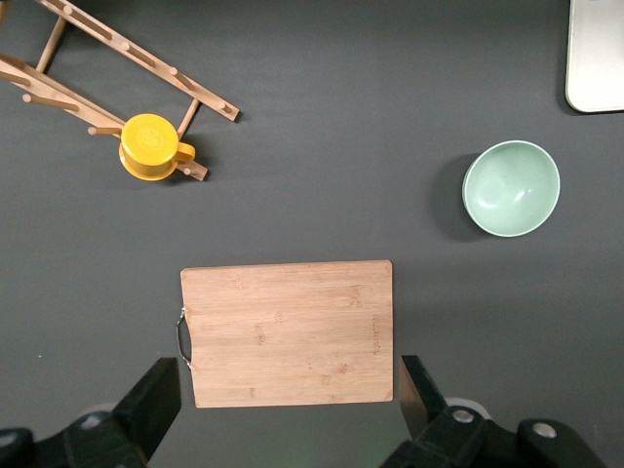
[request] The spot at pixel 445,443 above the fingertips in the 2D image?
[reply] No.
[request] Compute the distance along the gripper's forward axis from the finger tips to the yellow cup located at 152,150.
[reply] 0.320 m.
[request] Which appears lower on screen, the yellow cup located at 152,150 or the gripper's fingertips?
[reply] The gripper's fingertips.
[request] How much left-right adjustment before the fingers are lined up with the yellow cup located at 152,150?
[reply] Left by 0.194 m.
